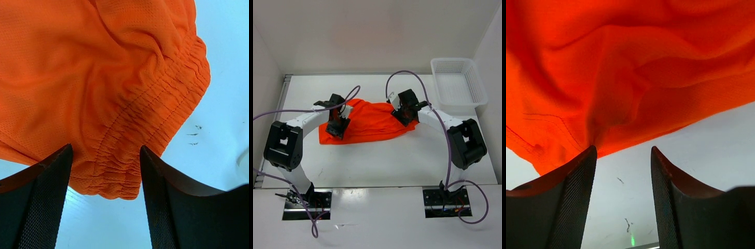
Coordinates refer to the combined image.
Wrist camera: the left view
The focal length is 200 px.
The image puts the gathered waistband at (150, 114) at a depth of 16.1 centimetres.
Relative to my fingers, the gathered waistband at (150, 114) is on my right.
